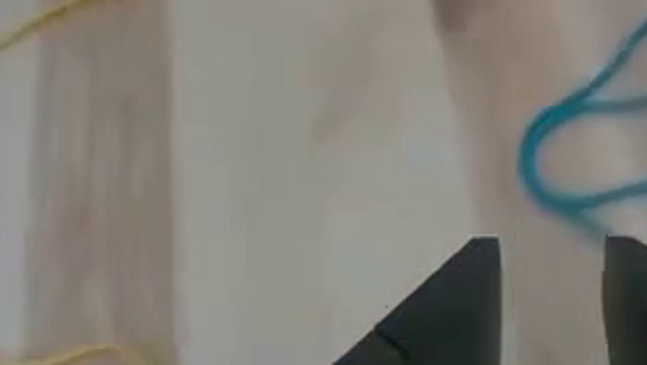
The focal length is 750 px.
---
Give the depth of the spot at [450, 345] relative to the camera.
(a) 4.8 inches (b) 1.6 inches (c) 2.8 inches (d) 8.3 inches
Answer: c
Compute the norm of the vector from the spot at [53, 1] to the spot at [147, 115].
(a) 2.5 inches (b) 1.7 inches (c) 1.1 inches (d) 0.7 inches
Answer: a
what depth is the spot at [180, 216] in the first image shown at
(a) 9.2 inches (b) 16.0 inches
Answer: a
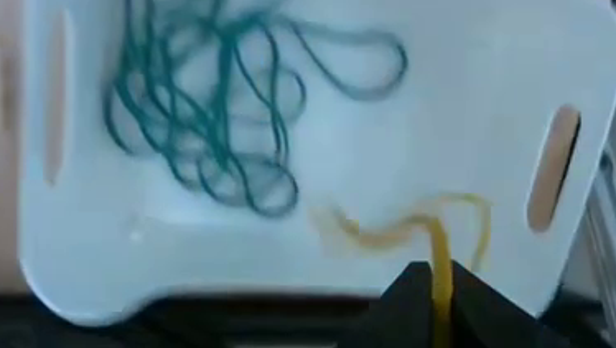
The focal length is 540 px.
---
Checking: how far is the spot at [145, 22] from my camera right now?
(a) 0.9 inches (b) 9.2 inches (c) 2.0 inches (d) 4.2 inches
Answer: b
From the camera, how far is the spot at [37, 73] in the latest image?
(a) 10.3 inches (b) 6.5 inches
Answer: b
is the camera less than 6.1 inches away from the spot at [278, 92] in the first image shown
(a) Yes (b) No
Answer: b
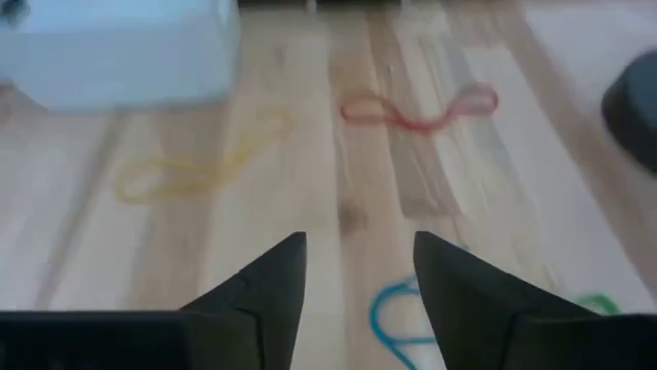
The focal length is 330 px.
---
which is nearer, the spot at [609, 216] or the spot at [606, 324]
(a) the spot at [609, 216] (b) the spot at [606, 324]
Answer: b
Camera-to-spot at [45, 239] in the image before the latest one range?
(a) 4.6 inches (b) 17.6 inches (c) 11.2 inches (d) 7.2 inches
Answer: d
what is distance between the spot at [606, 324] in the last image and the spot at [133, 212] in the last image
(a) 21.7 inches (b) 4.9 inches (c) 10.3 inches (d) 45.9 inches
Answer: c
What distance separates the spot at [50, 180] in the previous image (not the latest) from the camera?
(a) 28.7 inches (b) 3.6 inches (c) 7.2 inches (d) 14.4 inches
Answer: c
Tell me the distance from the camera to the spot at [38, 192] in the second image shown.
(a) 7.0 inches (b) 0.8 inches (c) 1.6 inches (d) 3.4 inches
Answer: a
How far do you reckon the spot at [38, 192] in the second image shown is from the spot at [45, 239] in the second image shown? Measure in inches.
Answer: 0.6 inches
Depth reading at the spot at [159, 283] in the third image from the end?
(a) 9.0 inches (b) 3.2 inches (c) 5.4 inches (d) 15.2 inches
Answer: a
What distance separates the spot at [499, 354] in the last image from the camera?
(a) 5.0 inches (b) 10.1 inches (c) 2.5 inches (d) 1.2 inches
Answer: c
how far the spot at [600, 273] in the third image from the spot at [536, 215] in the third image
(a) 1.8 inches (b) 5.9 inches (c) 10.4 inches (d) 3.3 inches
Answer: a
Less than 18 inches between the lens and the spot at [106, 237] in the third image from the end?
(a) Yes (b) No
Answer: a
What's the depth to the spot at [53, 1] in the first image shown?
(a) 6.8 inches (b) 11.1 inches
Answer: b
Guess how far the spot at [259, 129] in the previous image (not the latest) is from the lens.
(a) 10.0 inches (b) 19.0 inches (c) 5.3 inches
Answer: a
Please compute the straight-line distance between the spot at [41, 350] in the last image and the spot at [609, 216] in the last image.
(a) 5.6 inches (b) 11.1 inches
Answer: b
